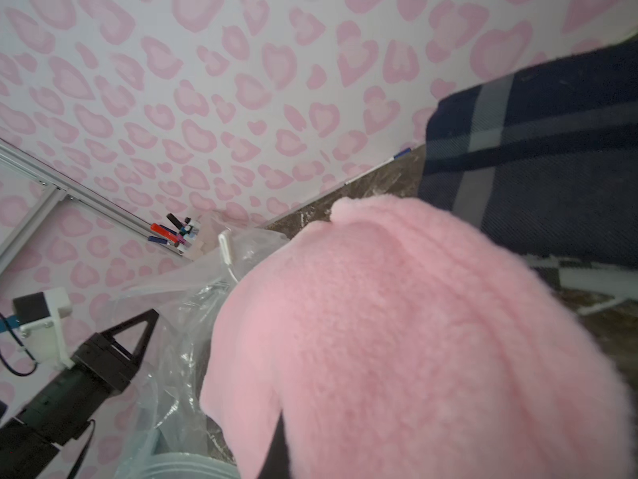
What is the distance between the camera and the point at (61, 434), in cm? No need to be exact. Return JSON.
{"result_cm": 25}
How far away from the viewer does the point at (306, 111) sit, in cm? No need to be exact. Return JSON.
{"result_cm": 49}
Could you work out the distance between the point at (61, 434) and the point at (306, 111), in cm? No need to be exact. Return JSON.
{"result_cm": 52}
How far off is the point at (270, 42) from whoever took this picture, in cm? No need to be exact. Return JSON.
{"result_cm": 41}
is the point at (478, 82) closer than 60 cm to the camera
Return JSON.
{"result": true}
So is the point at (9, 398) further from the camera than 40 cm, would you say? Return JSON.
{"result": true}
